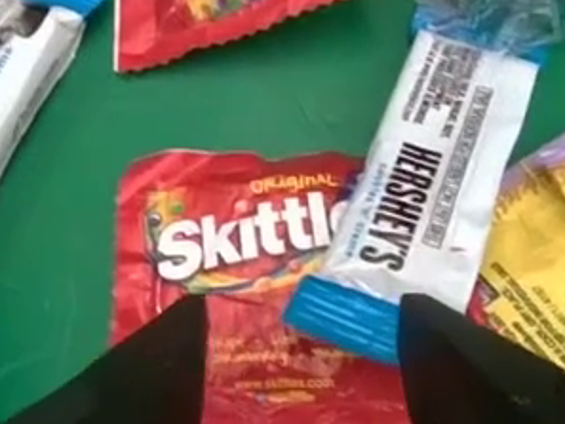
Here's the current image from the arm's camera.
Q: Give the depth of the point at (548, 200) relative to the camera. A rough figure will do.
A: 14 centimetres
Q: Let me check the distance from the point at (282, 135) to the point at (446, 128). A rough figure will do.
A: 4 centimetres
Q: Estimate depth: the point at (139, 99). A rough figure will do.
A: 16 centimetres
